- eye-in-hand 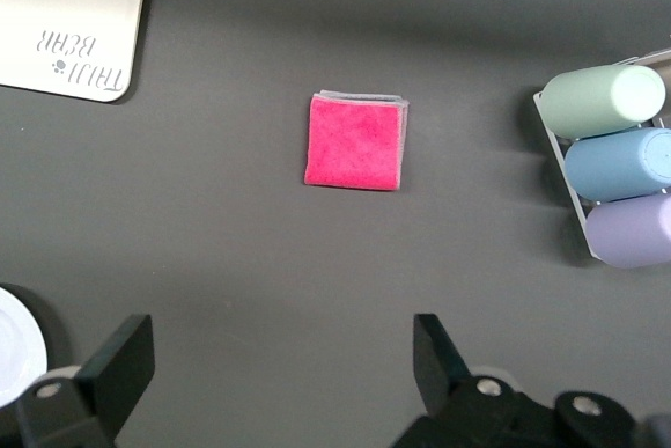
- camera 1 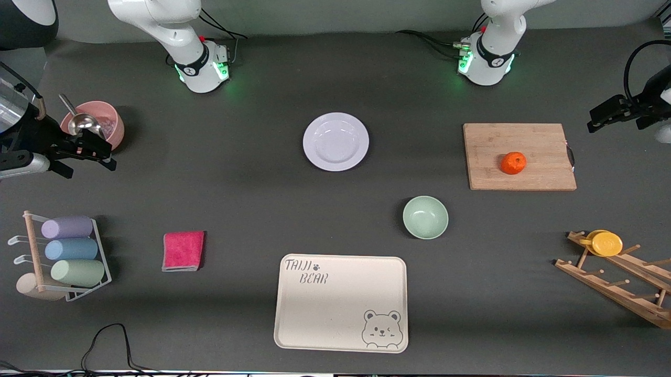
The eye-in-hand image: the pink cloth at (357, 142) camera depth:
58 centimeters
